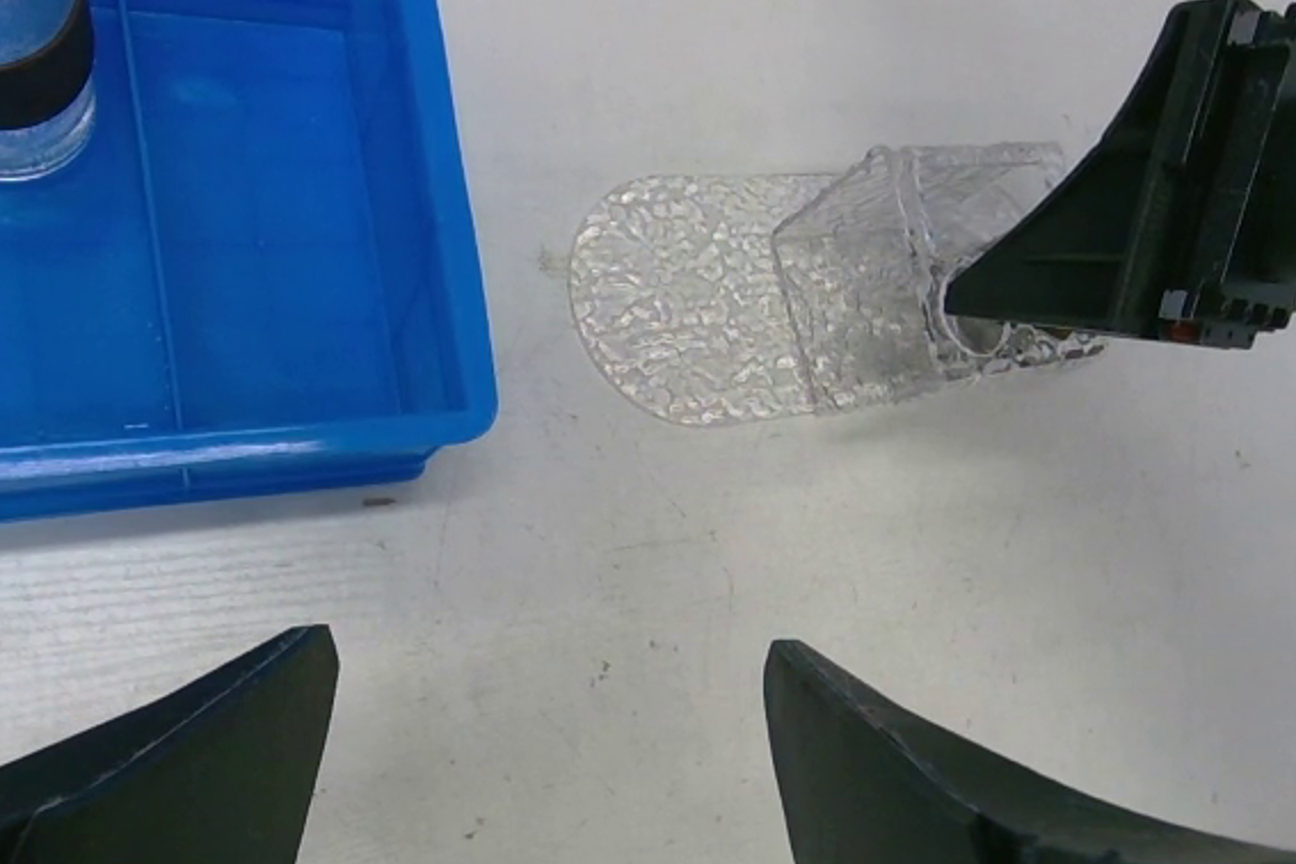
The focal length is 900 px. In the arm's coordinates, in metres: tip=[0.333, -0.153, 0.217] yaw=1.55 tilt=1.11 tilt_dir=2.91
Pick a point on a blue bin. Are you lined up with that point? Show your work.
Blue bin: at (227, 307)
Going straight down, the gripper lands at: (355, 686)
Offset right in the picture ~ -0.056 m
Offset up in the picture ~ 0.137 m
Picture right, in the arm's axes = (cos(yaw), sin(yaw)) = (cos(1.55), sin(1.55)) = (0.021, 1.000)
Picture up, in the arm's axes = (-sin(yaw), cos(yaw)) = (-1.000, 0.021)
Move = offset right * picture right + offset up * picture up = -0.056 * (0.021, 1.000) + 0.137 * (-1.000, 0.021) = (-0.138, -0.053) m
New position = tip + move = (0.333, -0.153) + (-0.138, -0.053) = (0.195, -0.206) m
Length of the move = sqrt((-0.138)**2 + (-0.053)**2) = 0.148 m
Lined up (within 0.02 m)? 0.148 >= 0.02, so no
